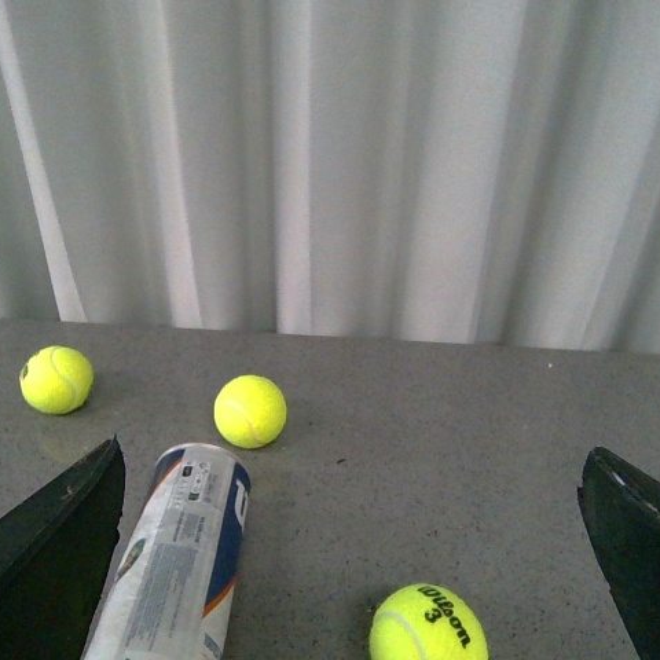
what's the side-to-side gap from the fingers to the ball located at [422, 624]
A. 61 mm left
B. 61 mm right
Answer:
B
Advance the TCP 170 mm along its approach direction: would it remain short of the ball located at [422, 624]?
A. No
B. Yes
Answer:
A
What is the up/down distance the TCP must travel in the tool frame to align with the ball located at [422, 624]?
A. 224 mm down
B. 224 mm up
Answer:
A
